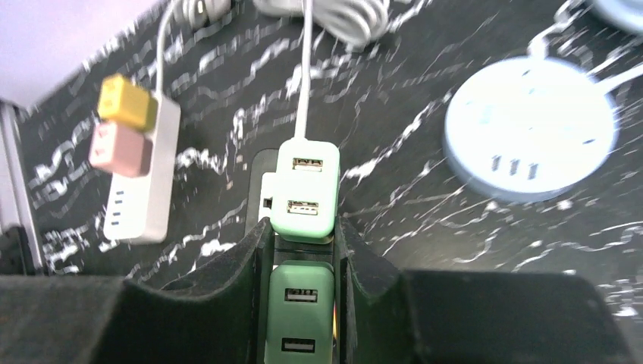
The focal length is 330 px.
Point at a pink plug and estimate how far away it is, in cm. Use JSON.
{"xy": [121, 147], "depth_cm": 29.2}
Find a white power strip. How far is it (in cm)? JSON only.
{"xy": [137, 215], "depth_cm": 31.4}
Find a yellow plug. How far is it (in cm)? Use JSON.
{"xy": [128, 105], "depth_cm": 30.9}
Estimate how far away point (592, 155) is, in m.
0.219
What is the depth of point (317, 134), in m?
0.319
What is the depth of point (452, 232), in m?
0.258
